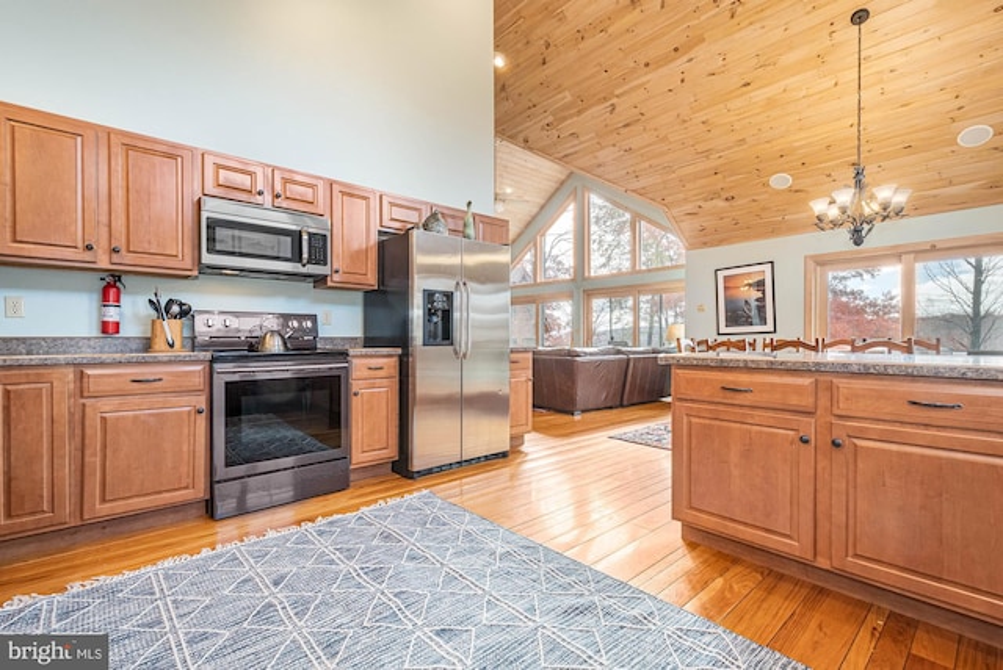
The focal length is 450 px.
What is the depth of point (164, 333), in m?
2.61
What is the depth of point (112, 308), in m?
2.52
